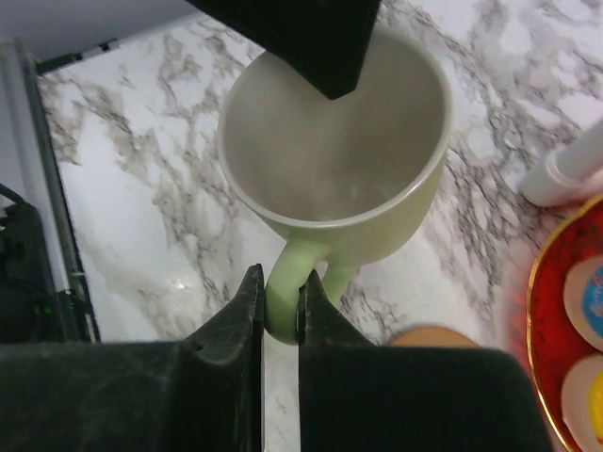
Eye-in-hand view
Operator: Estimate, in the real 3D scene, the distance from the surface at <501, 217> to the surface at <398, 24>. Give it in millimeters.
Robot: roughly 218 millimeters
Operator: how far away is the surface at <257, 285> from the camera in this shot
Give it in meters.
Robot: roughly 0.119 meters
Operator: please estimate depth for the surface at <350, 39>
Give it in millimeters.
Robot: roughly 116 millimeters
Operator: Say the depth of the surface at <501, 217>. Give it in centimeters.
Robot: roughly 29.9 centimeters
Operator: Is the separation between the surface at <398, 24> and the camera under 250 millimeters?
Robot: no
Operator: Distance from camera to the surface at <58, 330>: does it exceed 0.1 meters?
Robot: yes
